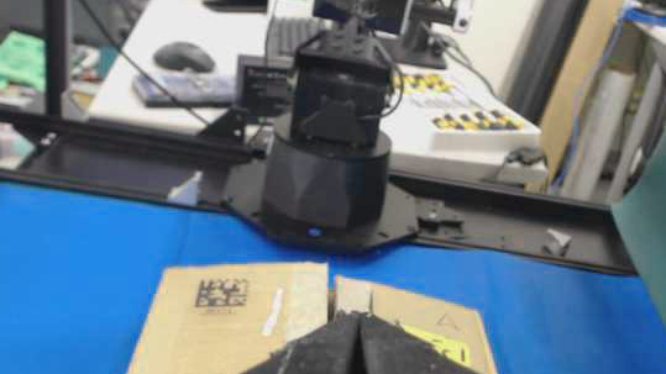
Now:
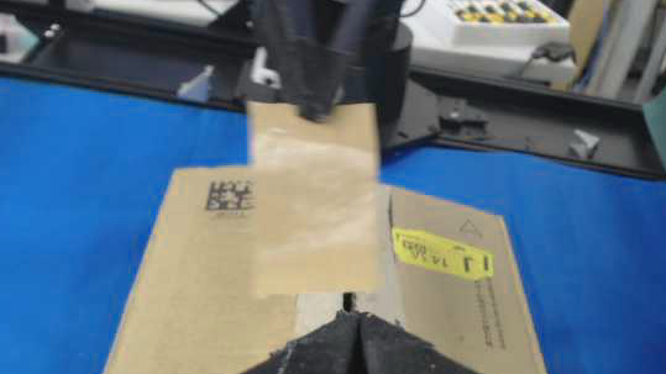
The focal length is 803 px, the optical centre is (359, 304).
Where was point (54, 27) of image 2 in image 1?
[51, 136]
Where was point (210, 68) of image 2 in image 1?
[199, 173]
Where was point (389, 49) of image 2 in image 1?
[370, 155]
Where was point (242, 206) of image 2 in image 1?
[231, 303]
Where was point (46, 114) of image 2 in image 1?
[40, 217]
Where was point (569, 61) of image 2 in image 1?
[541, 164]
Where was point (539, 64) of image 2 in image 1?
[512, 168]
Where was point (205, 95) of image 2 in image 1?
[195, 199]
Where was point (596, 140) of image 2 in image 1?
[567, 238]
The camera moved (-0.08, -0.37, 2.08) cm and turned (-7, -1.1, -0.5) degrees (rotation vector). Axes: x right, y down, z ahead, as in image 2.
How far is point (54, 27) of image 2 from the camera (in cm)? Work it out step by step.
Same point in image 1: (51, 136)
Lens distortion: small
With the camera's turn undone = (51, 136) rotated by (7, 1.1, 0.5) degrees = (60, 29)
Disparity in x = 60 - 54 = 6 px, too small to triangulate
Depth by eye ≈ 90.2 cm
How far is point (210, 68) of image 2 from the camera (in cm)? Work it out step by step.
Same point in image 1: (199, 173)
Lens distortion: small
With the camera's turn undone = (199, 173) rotated by (7, 1.1, 0.5) degrees = (212, 69)
Disparity in x = 212 - 210 = 2 px, too small to triangulate
Depth by eye ≈ 84.1 cm
